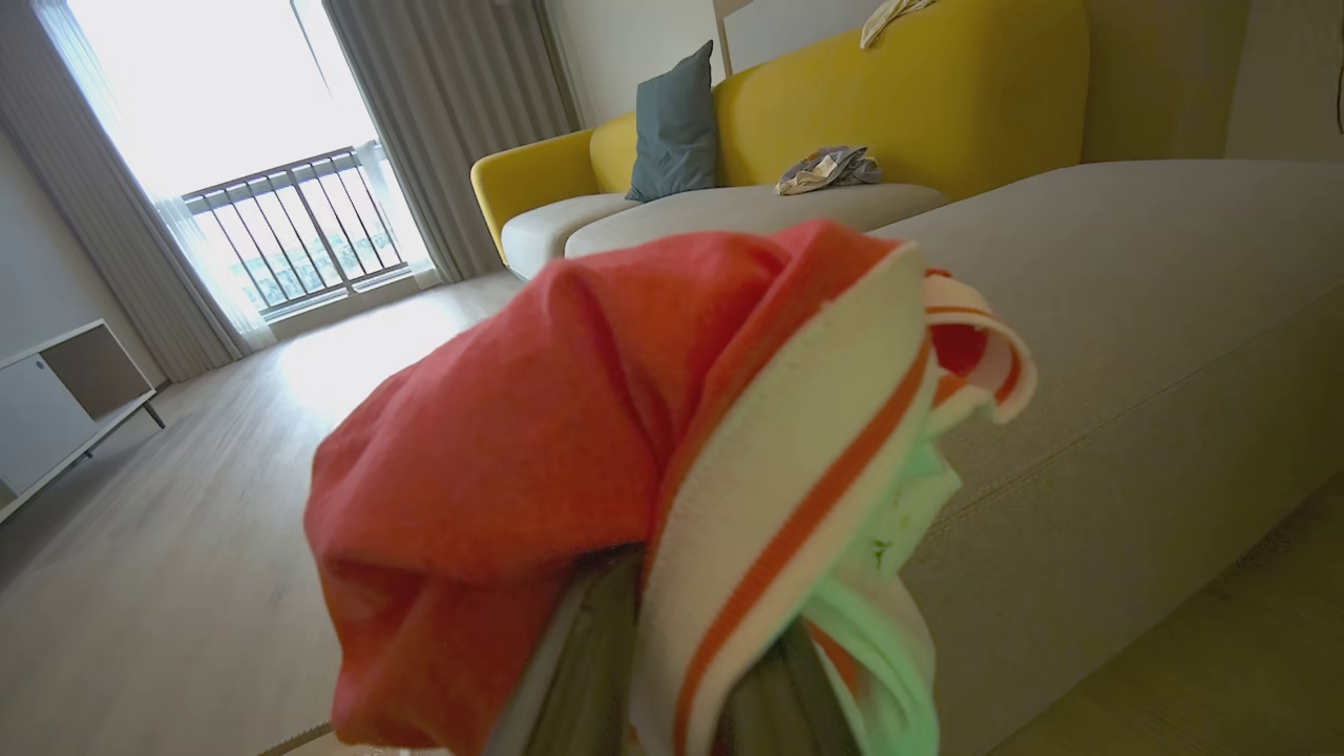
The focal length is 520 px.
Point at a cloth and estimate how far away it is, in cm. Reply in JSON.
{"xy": [837, 166], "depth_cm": 104.4}
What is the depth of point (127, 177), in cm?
244.0
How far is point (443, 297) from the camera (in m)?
2.929
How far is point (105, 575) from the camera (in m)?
1.171
